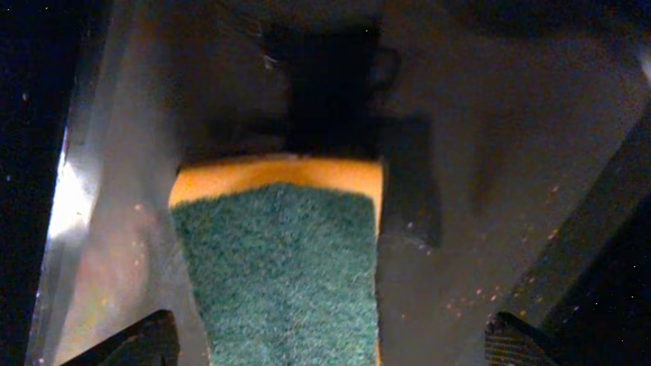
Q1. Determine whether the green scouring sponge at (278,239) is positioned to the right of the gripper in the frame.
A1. no

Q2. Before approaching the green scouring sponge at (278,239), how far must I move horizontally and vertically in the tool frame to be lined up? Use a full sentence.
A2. The sideways and vertical offset from the gripper's axis to the green scouring sponge at (278,239) is 13mm to the left and 23mm up.

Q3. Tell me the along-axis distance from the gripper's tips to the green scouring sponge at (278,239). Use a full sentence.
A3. To be level with the green scouring sponge at (278,239), the gripper must still advance 9mm.

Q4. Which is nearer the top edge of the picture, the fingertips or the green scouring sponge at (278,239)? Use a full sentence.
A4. The green scouring sponge at (278,239) is nearer the top of the picture than the fingertips.

